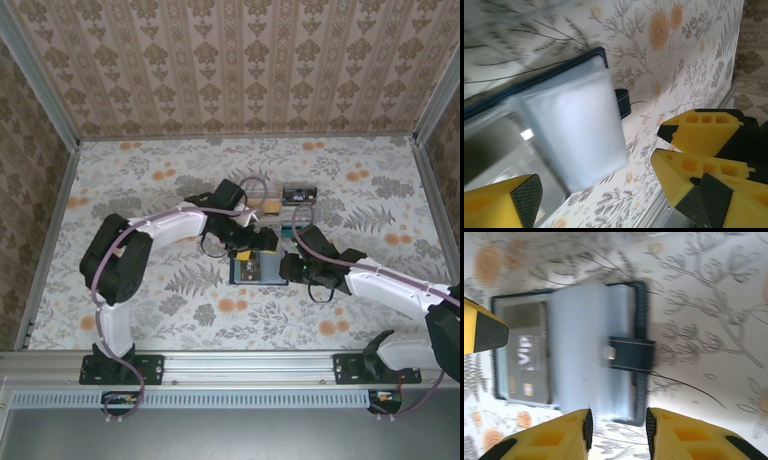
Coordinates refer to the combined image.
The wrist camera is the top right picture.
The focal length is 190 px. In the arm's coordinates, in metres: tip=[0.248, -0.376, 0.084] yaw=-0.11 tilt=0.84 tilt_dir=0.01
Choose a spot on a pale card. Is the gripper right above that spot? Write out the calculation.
Pale card: at (575, 128)
Spot straight below the gripper: (561, 146)
Offset right in the picture ≈ 0.010 m
Offset up in the picture ≈ 0.011 m
Picture right, in the arm's axes = (cos(yaw), sin(yaw)) = (cos(-0.11), sin(-0.11)) = (0.994, -0.110)
Picture up, in the arm's axes = (-sin(yaw), cos(yaw)) = (0.110, 0.994)
Move = offset right × picture right + offset up × picture up = 0.010 × (0.994, -0.110) + 0.011 × (0.110, 0.994) = (0.011, 0.010) m
Target = tip + move = (0.248, -0.376) + (0.011, 0.010) = (0.259, -0.366) m
Distance to move = √(0.011² + 0.010²) = 0.015 m
Lined up (within 0.02 m)? 0.015 < 0.02, so yes
